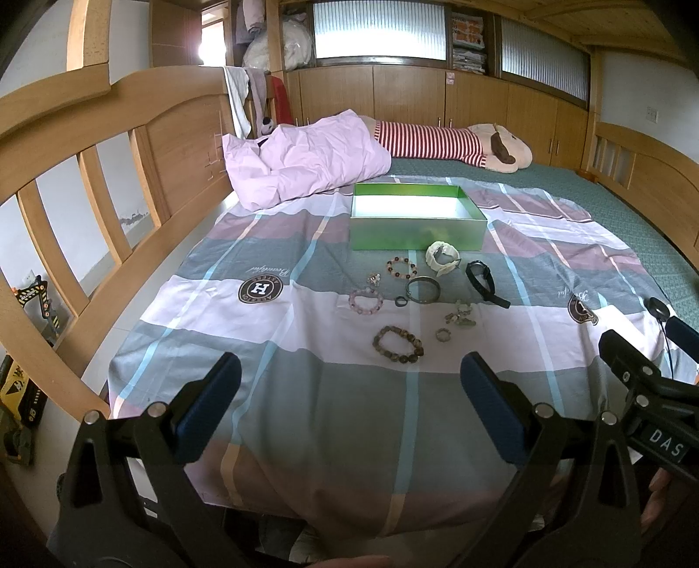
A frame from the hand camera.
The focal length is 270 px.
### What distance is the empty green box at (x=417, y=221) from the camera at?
Maybe 482 mm.

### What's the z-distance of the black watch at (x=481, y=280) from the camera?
I'd say 442 mm.

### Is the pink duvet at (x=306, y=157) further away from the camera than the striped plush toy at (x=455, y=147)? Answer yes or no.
No

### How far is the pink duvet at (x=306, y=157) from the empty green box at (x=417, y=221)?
The distance is about 448 mm.

